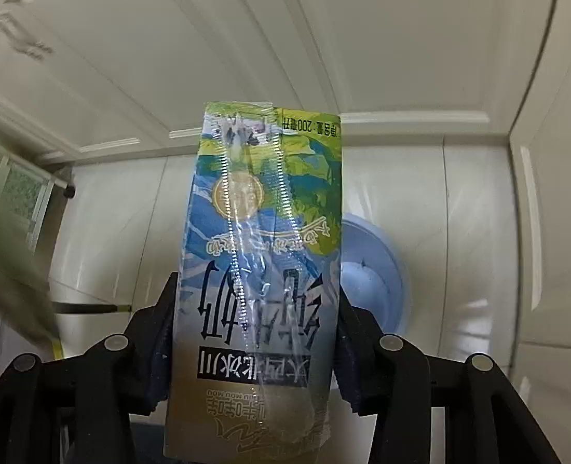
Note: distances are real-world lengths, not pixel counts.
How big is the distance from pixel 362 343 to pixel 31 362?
0.088m

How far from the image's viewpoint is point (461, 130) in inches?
23.27

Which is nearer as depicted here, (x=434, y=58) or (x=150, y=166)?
(x=434, y=58)

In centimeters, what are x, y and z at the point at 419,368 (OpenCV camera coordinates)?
(3.5, 3.5, 7.2)

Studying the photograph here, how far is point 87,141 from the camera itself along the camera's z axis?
0.871 m

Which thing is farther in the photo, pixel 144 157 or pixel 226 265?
pixel 144 157

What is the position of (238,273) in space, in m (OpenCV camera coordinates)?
(-0.013, 0.011, 0.088)

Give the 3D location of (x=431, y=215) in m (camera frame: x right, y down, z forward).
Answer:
(0.344, -0.032, 0.701)

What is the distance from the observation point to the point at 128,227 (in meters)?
0.951

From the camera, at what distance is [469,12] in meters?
0.311

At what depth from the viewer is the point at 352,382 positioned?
0.076 metres

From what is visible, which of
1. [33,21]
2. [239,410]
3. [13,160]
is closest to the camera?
[239,410]

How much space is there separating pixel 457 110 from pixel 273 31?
1.284 feet

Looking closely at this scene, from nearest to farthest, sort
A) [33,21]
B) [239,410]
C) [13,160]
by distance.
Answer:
[239,410] → [33,21] → [13,160]

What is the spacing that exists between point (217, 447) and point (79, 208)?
4.149 feet

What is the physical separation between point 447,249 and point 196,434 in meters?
0.711

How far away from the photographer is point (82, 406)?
0.051m

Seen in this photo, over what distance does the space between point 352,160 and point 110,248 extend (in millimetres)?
809

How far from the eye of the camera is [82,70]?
512 mm

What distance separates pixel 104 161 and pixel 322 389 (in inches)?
47.90

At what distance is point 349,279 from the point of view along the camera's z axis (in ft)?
2.157

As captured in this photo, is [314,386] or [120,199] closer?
[314,386]

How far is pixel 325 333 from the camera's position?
9.0 centimetres
